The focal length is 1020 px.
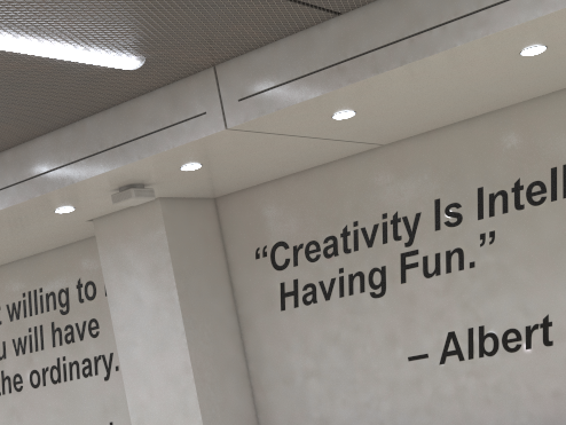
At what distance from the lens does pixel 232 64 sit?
799cm

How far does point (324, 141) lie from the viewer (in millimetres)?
9197

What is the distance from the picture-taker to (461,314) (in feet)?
31.0

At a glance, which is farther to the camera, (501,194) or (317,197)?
(317,197)

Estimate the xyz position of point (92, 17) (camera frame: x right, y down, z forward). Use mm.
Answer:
(-1172, -1201, 6623)

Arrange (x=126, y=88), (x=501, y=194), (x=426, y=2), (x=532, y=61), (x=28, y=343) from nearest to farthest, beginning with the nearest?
(x=426, y=2) < (x=532, y=61) < (x=126, y=88) < (x=501, y=194) < (x=28, y=343)

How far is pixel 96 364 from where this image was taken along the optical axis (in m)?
12.4

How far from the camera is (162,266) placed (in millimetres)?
10571

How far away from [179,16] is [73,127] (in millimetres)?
2517

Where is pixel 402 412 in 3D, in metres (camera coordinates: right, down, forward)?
(1.17, 1.97, 9.83)

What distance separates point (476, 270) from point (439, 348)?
0.86 m

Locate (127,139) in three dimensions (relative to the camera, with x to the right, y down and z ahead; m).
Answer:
(-1.27, -0.59, 8.67)

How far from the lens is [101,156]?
886 cm

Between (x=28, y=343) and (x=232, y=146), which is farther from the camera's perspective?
(x=28, y=343)

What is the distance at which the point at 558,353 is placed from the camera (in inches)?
348

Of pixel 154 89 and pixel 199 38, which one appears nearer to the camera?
pixel 199 38

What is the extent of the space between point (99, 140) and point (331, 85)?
2.40m

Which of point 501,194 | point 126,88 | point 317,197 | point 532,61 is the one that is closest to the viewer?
point 532,61

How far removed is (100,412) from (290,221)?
368cm

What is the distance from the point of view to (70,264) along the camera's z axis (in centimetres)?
1264

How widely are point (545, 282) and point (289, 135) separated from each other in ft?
8.63

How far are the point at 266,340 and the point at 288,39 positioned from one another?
13.6 feet

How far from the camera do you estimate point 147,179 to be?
946 cm
